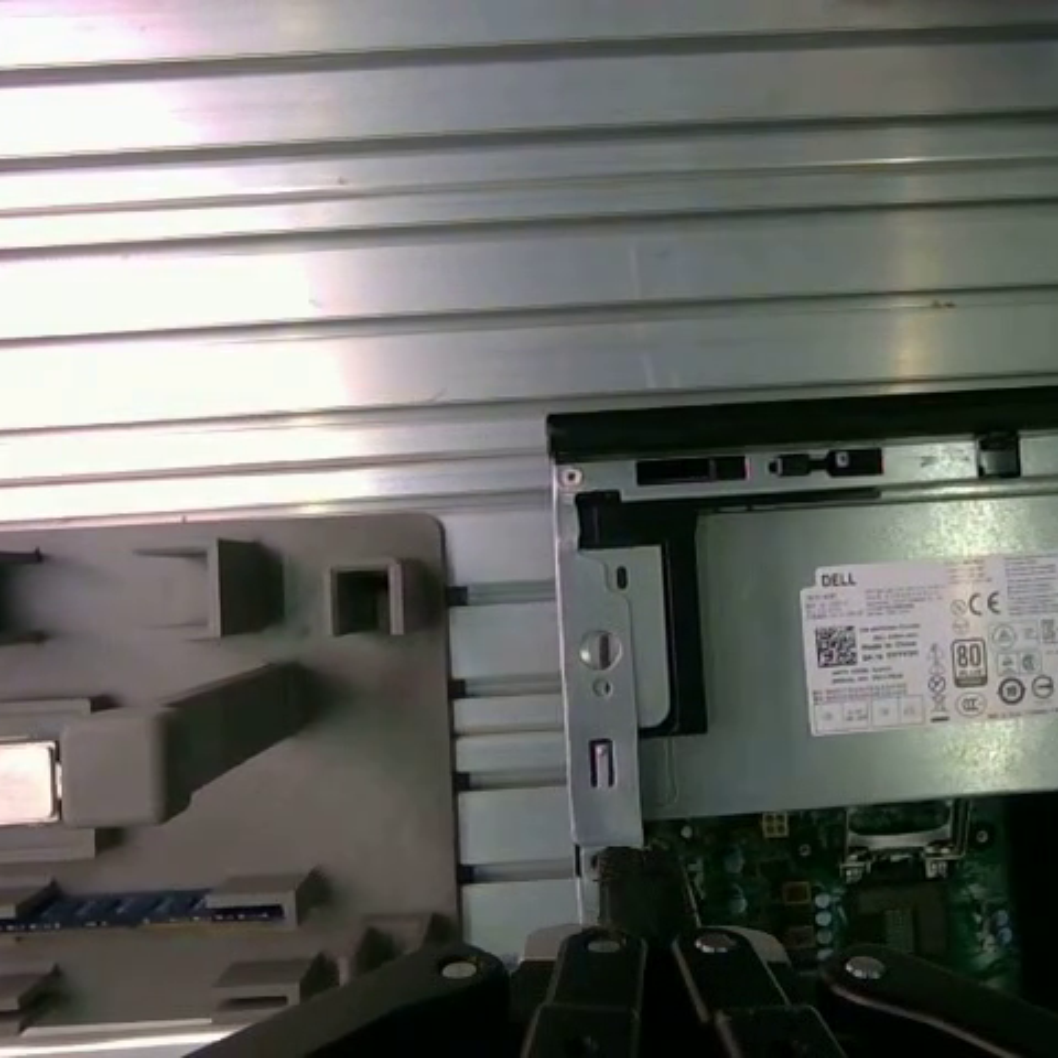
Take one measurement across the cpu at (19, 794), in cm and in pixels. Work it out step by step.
True size ≈ 3.3 cm
Opposite edges: (19, 741), (19, 823)
Apparent size = 823 - 741 = 82 px
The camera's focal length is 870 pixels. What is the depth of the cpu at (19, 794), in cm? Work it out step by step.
Distance from the camera = focal length × true size / apparent size = 870 × 3.3 / 82 = 35.0 cm
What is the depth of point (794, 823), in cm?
35.6
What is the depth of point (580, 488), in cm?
21.1
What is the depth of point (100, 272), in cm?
38.0
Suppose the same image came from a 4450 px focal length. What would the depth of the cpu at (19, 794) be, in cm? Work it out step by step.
Distance from the camera = focal length × true size / apparent size = 4450 × 3.3 / 82 = 179.1 cm
